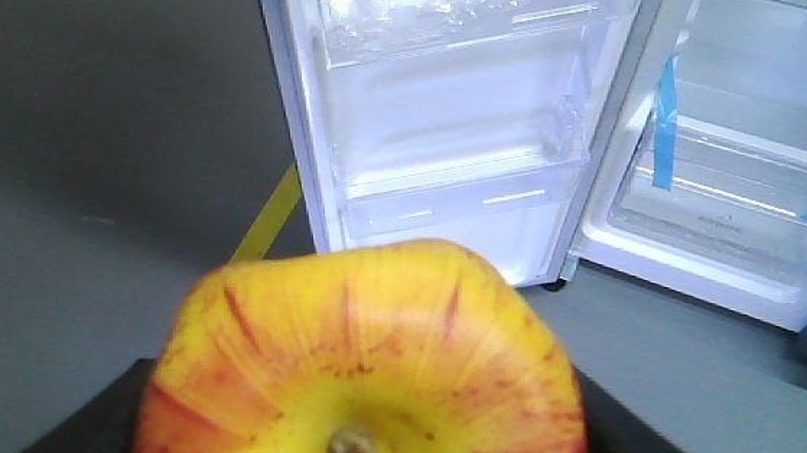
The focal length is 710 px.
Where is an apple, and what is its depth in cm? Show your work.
Pixel: (358, 404)
Endpoints: (139, 422), (583, 422)
Size in pixels = 583 - 139 = 444 px
Actual size ≈ 5.9 cm
Depth = focal length · actual size / size in pixels = 710 · 5.9 / 444 = 9.4 cm
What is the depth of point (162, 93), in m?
1.553
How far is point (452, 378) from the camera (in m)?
0.095
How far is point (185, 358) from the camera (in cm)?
9.7
